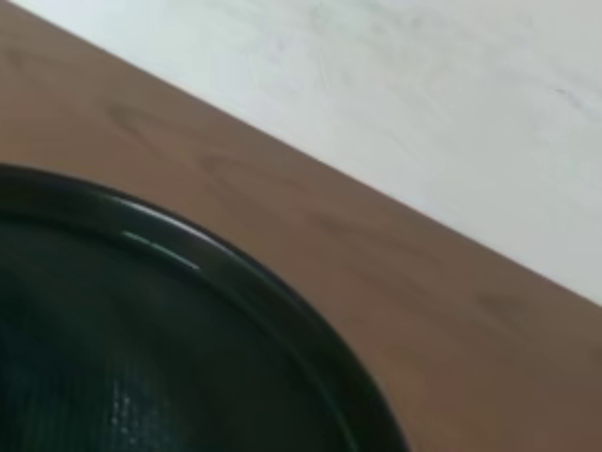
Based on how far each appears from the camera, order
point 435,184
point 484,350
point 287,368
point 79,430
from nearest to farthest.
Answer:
point 79,430 → point 287,368 → point 484,350 → point 435,184

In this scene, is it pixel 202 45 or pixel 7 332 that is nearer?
pixel 7 332

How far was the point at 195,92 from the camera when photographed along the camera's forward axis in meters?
0.68

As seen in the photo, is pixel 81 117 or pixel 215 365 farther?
pixel 81 117

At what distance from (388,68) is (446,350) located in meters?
0.25

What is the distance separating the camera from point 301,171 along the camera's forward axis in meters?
0.62

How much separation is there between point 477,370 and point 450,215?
7.51 inches

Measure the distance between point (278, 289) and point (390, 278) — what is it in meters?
0.13

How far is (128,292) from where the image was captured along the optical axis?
1.294 ft

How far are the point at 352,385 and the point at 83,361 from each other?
0.450 feet

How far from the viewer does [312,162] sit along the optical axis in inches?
25.36

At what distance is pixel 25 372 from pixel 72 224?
0.12m

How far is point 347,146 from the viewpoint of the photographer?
0.64 metres

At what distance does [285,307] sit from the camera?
41.3cm

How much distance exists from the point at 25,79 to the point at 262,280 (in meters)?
0.30

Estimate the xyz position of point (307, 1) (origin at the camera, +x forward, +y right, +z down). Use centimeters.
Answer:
(61.2, 0.5, -19.1)

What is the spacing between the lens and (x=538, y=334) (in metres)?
0.54

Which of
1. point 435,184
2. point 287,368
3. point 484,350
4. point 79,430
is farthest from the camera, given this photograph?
point 435,184

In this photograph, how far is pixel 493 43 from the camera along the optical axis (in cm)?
57.5

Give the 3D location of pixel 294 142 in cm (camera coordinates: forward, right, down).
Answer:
(65.8, -0.7, -7.6)

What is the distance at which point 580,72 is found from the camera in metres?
0.56

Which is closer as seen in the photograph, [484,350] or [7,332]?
[7,332]

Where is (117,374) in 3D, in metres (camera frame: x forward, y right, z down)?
(0.342, -0.088, 0.071)
